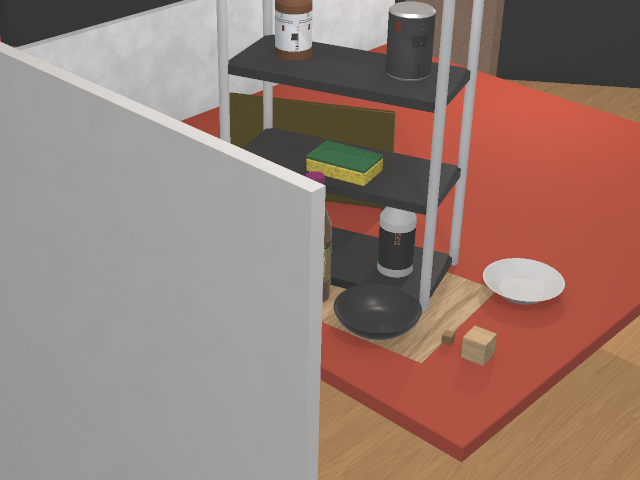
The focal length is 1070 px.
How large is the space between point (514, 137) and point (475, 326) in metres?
0.84

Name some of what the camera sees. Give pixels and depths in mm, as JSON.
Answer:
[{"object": "sponge", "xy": [345, 162], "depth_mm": 1792}, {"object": "cube", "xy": [478, 345], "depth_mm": 1676}]

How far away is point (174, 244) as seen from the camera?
121.9cm

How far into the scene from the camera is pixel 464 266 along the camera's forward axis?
1.95 m

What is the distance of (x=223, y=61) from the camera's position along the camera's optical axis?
1.75 meters

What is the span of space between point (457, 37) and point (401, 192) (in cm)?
267.2

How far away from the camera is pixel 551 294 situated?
184.7 centimetres

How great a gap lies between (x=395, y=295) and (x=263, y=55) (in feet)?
1.51

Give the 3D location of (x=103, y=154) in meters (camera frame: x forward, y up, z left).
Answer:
(1.253, 0.100, 0.254)

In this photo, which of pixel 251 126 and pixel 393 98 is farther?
pixel 251 126

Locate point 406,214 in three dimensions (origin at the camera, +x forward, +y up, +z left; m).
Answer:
(1.828, 0.044, -0.148)

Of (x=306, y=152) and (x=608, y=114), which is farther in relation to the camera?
(x=608, y=114)

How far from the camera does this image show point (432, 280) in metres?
1.87

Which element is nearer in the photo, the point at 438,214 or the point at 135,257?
the point at 135,257

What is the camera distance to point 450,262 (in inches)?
76.21

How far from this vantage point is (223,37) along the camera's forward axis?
1.73 metres

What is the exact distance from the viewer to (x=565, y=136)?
2449mm

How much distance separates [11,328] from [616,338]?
1.82 meters
